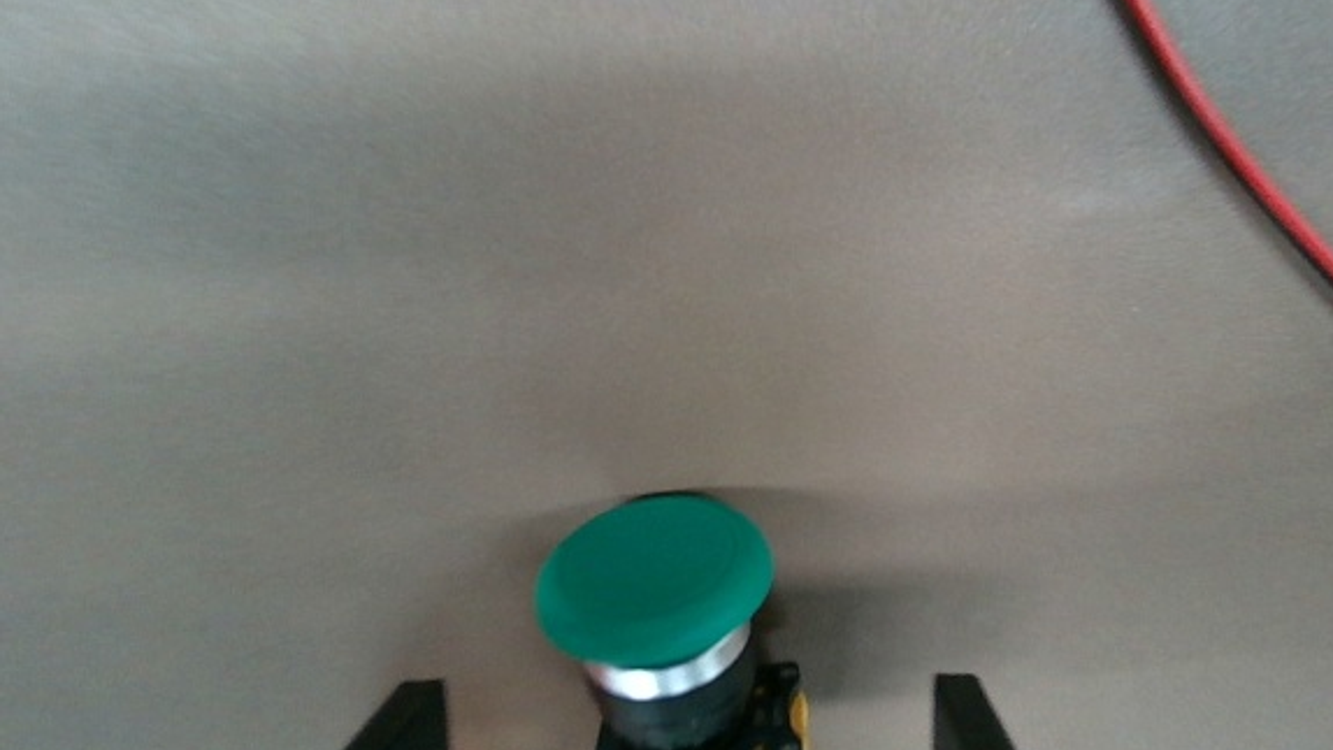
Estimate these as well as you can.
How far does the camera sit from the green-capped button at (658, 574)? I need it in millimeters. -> 145 mm.
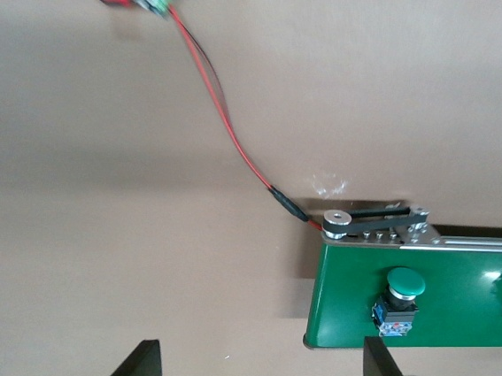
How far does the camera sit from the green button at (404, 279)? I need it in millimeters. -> 358 mm.
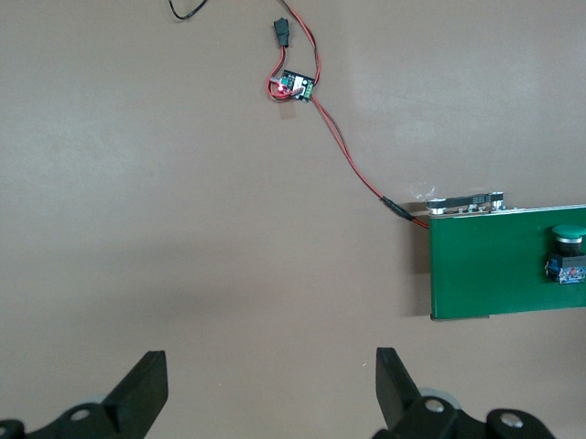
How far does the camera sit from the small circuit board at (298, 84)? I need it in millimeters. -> 526 mm.
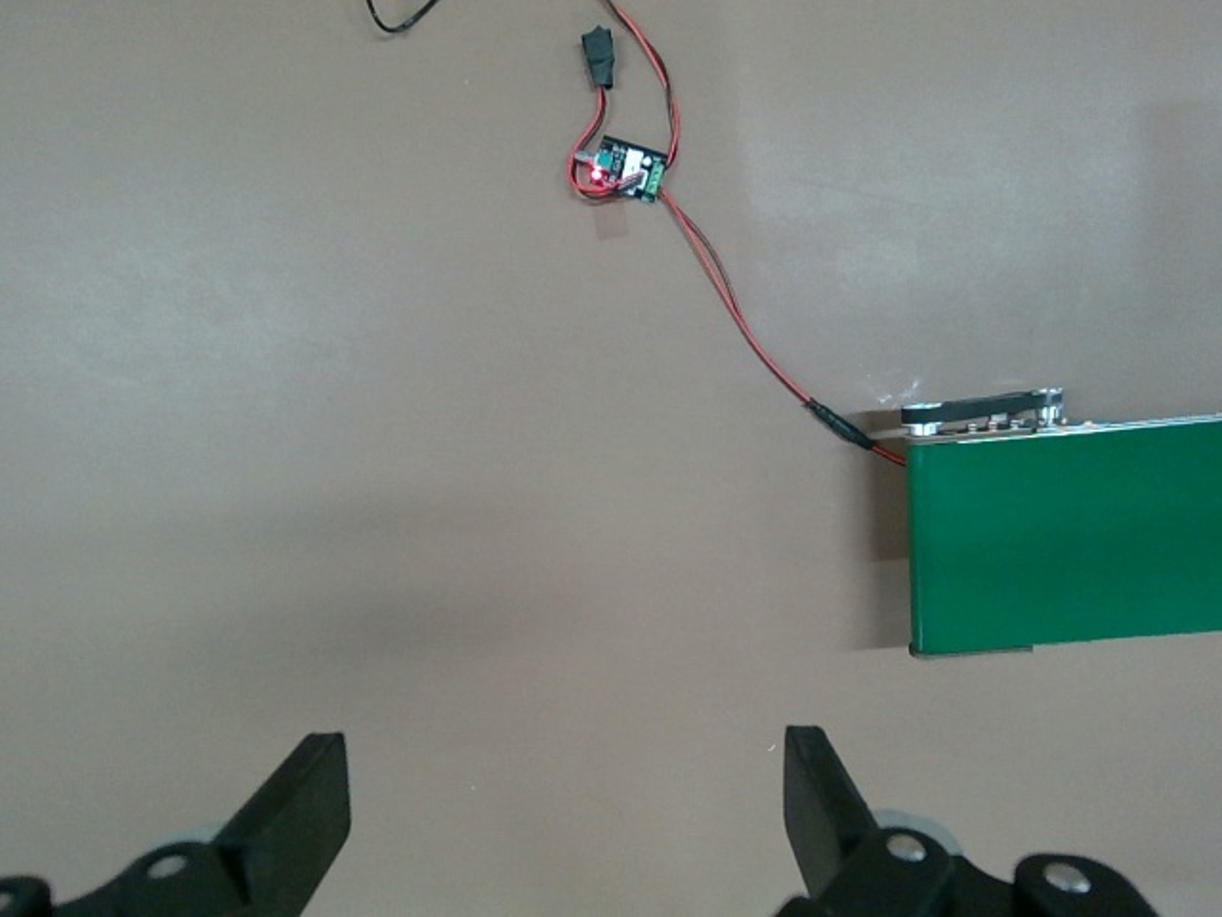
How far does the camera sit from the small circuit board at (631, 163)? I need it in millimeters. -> 527 mm.
